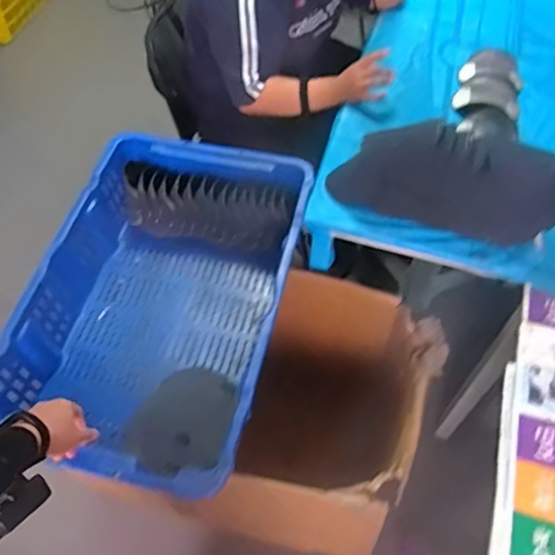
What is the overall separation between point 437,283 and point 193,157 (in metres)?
0.997

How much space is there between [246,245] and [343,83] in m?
0.431

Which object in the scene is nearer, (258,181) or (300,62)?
(258,181)

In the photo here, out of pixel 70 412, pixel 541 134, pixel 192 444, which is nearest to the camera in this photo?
pixel 70 412

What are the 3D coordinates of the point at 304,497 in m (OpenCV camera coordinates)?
(0.048, 0.388, 0.989)

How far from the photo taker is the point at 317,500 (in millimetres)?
982

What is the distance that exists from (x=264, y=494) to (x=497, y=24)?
4.283 ft

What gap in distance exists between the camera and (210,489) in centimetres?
80.3

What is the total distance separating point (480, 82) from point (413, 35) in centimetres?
25.6

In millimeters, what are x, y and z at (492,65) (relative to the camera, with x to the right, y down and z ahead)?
(501, -494, 1307)

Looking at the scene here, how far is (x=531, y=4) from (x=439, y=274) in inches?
31.87

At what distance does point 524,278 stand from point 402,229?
0.779 feet

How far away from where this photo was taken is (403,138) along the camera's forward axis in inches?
37.64

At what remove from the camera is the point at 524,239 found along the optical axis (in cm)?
100.6

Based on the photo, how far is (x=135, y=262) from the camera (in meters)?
1.209

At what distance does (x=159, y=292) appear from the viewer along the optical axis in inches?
46.32

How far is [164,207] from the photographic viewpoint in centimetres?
118.8

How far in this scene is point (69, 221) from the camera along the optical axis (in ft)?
3.515

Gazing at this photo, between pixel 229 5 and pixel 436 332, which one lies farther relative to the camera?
pixel 229 5

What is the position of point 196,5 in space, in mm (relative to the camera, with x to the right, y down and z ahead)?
(-206, -688, 1418)

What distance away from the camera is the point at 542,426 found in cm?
85.1

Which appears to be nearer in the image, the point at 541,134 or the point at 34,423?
the point at 34,423

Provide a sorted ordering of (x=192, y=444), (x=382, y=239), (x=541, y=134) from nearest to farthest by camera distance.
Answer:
(x=192, y=444) → (x=382, y=239) → (x=541, y=134)
